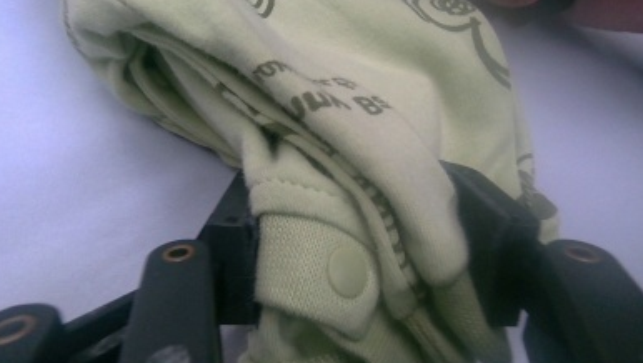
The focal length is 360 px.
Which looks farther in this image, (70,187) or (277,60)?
(70,187)

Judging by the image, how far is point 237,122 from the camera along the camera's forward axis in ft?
0.280

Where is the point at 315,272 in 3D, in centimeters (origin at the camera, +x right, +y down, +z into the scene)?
(-0.1, 1.8, 7.0)

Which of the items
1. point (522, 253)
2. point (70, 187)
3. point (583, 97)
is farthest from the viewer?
point (583, 97)

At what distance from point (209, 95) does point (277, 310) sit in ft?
0.176

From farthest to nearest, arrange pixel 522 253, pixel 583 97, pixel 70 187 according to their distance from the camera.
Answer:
1. pixel 583 97
2. pixel 70 187
3. pixel 522 253

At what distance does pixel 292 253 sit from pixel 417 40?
0.234 feet

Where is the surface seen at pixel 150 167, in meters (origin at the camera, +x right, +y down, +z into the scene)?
(-0.055, -0.005, 0.116)

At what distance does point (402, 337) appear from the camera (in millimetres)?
79

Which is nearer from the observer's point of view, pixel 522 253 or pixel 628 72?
pixel 522 253

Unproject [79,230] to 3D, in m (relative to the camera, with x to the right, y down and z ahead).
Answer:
(-0.070, 0.014, 0.103)

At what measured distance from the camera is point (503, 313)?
0.240ft

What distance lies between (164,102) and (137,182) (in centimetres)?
2.9

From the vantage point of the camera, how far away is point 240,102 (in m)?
0.083

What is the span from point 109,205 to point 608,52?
0.803 feet

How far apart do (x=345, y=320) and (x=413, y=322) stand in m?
0.017

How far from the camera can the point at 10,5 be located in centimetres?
13.3

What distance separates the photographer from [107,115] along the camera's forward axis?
0.121 m

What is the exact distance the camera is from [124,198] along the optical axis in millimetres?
110

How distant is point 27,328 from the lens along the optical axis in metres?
0.052

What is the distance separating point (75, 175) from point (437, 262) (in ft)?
0.353

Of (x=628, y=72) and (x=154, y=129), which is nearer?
(x=154, y=129)

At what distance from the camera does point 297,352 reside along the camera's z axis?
0.241 feet
